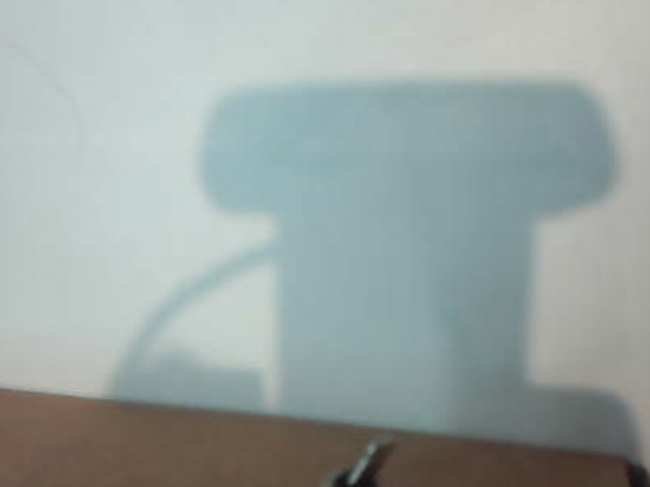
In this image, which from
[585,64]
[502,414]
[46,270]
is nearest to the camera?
[585,64]

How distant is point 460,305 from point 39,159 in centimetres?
10.3

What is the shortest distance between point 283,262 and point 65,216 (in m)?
0.054

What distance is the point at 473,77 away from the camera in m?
0.144

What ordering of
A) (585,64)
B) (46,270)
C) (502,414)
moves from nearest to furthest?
(585,64)
(502,414)
(46,270)

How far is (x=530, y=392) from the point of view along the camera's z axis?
0.517ft

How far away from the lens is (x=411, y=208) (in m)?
0.154

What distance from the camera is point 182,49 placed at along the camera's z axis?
0.518 feet

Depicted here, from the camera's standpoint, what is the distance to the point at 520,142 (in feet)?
0.476

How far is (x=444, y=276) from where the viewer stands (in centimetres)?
15.6

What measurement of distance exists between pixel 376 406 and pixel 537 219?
56 millimetres

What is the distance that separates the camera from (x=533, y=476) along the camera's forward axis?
151 millimetres

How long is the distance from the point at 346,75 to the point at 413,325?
55 mm

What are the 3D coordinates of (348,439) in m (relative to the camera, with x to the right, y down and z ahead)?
(0.005, 0.044, 0.166)

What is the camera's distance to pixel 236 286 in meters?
0.169

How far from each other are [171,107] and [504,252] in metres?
0.078

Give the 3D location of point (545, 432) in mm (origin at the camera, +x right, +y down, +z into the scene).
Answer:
(47, 41, 159)

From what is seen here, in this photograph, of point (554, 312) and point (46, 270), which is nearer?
point (554, 312)

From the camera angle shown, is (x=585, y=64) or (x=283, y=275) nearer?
(x=585, y=64)

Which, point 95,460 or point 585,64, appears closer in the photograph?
point 585,64

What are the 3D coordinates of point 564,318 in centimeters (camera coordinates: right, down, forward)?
(4.9, 1.6, 15.2)

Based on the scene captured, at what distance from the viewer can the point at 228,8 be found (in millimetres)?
153

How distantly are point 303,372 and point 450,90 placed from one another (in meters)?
0.072
